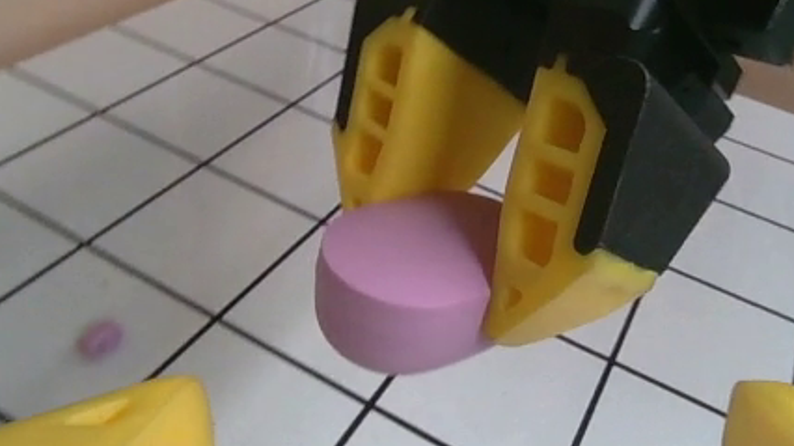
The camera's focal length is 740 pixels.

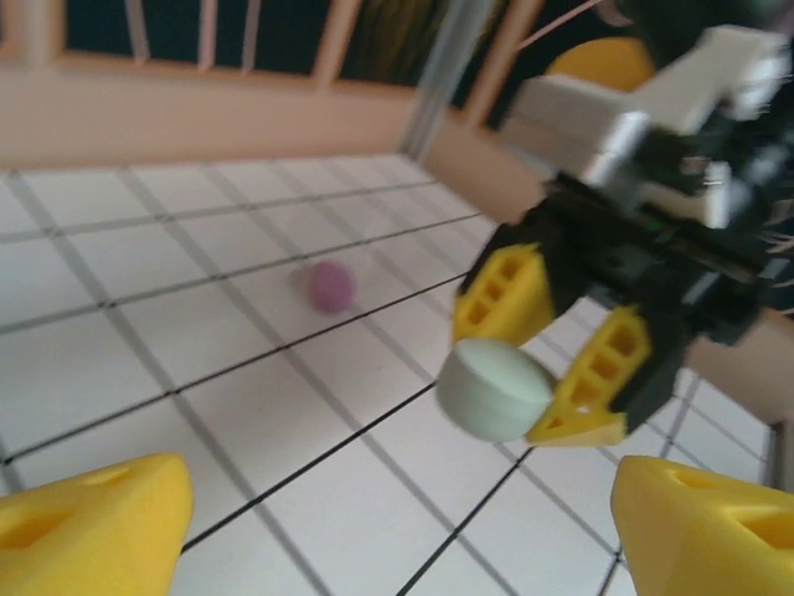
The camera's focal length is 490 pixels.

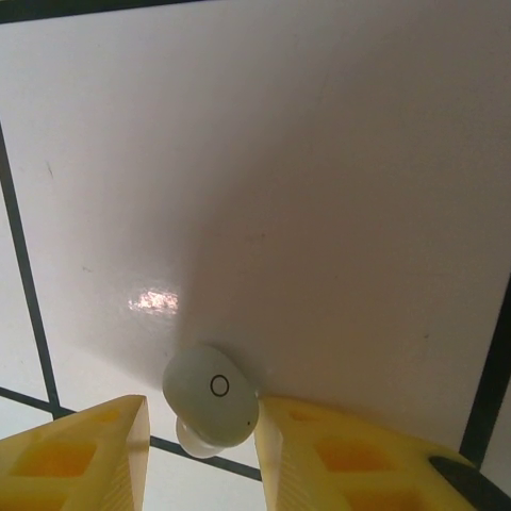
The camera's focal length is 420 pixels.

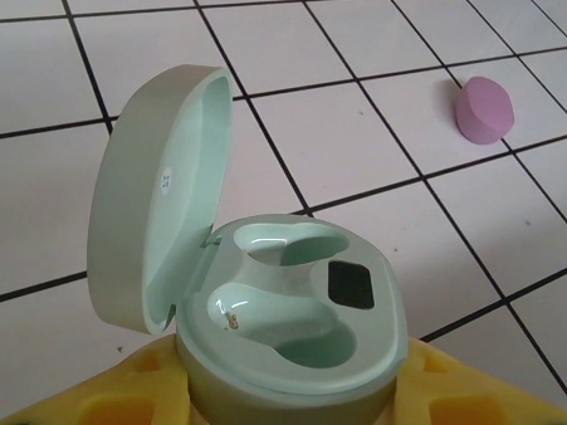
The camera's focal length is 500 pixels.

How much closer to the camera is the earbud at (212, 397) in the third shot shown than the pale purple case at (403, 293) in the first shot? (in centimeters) 7.1
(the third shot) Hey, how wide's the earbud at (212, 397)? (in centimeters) 1.7
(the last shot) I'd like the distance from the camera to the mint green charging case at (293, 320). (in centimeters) 8.6
